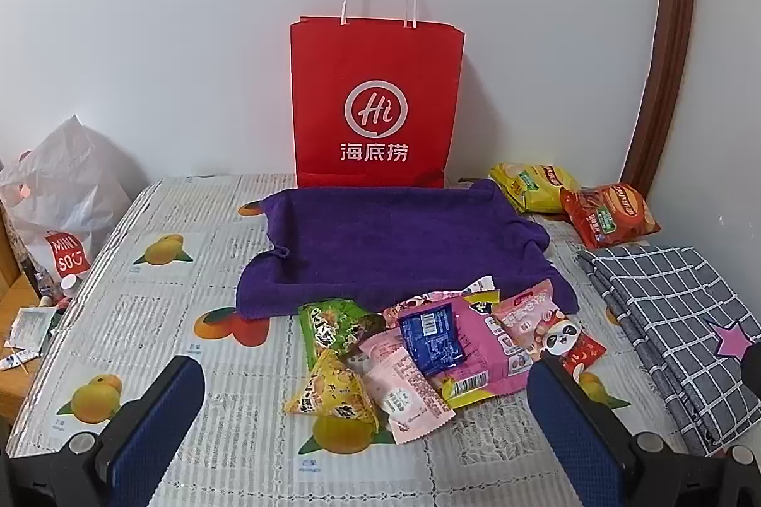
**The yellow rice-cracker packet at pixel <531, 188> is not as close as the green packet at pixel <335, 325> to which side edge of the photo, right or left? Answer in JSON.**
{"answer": "left"}

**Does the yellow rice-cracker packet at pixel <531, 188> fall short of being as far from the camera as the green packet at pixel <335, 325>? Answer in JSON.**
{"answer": "no"}

